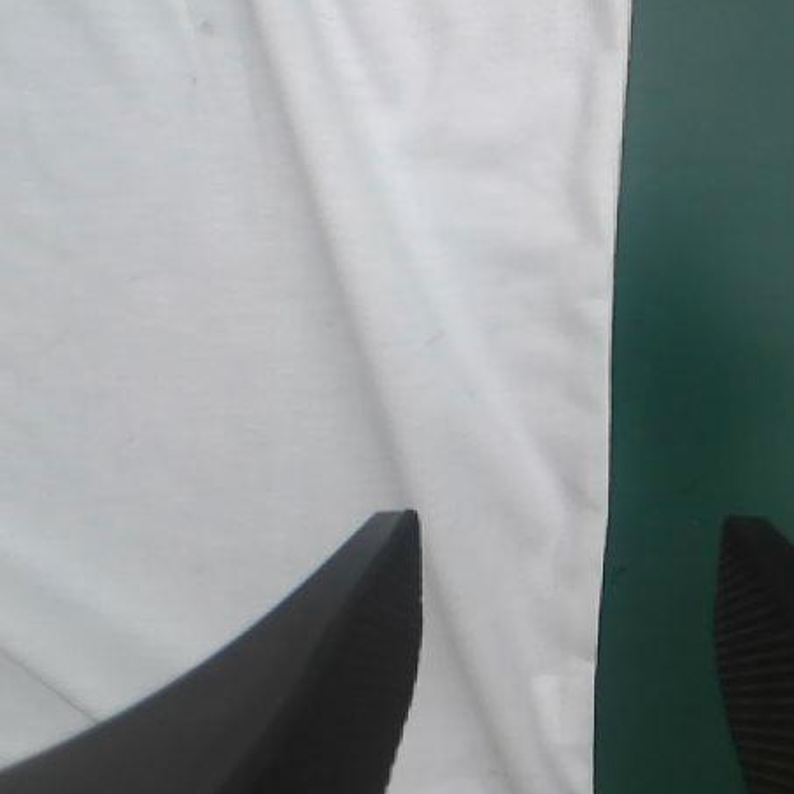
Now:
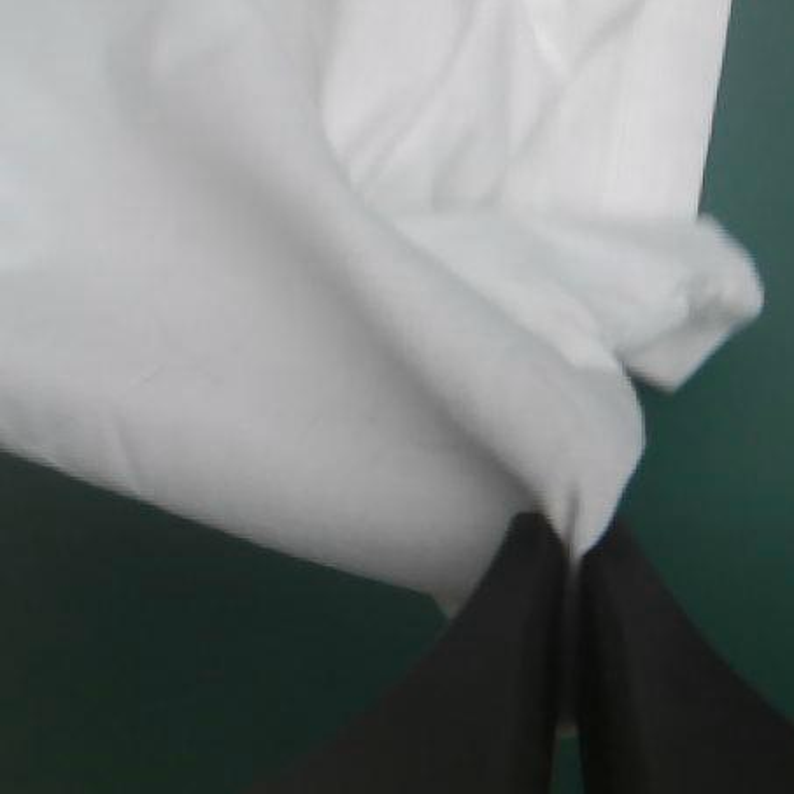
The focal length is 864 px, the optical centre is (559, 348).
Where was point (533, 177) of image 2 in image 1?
out of view
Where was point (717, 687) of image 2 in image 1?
on the gripper
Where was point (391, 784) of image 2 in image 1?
on the gripper
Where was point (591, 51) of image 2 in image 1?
out of view
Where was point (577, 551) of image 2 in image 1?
on the gripper
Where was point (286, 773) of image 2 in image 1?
on the gripper
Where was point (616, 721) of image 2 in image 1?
on the gripper
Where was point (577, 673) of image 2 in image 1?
on the gripper
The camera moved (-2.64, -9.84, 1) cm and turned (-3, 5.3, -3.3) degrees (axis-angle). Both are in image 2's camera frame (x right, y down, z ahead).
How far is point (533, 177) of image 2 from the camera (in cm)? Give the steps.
In image 1: out of view, so can't triangulate
Depth ≈ 20.2 cm
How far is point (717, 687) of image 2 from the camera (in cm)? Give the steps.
In image 1: it moves with the camera, so can't triangulate
Depth ≈ 7.8 cm
